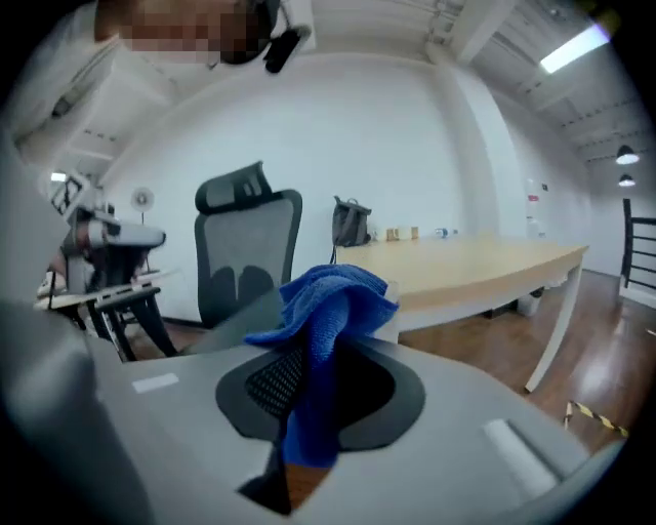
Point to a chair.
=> column 247, row 245
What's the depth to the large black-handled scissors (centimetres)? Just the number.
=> not visible
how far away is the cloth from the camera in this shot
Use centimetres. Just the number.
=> 9.5
